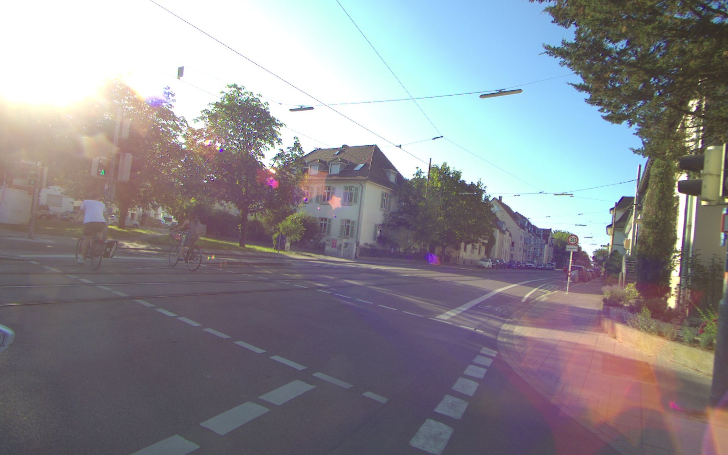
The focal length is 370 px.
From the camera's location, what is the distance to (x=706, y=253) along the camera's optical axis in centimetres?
1018

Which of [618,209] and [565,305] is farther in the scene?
[618,209]

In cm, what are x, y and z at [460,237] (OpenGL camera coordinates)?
(1177, 5, -4642)

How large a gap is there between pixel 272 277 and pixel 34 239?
508 inches

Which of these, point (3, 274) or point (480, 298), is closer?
point (3, 274)

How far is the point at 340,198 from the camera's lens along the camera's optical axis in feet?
129

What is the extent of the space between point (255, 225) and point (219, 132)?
15.5 meters

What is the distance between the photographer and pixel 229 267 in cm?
1372

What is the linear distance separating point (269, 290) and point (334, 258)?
23.2 metres

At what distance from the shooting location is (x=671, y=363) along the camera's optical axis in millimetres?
6110

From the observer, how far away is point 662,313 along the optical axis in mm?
10935

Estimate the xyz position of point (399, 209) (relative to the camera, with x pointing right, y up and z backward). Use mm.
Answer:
(3906, 3079, -43058)

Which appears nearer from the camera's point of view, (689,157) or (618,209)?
(689,157)

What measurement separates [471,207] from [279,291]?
131ft

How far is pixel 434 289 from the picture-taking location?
1474 cm

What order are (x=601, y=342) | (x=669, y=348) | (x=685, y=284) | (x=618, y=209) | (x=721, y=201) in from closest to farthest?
(x=721, y=201) < (x=669, y=348) < (x=601, y=342) < (x=685, y=284) < (x=618, y=209)

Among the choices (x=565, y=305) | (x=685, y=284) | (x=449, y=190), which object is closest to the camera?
(x=685, y=284)

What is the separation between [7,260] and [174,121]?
50.0 feet

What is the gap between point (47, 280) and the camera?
24.0ft

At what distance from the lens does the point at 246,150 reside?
25882mm

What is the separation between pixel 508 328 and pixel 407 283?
24.0 ft

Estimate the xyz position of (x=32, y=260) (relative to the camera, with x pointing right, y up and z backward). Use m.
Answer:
(-8.73, -0.57, -9.80)

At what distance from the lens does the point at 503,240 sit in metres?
76.1
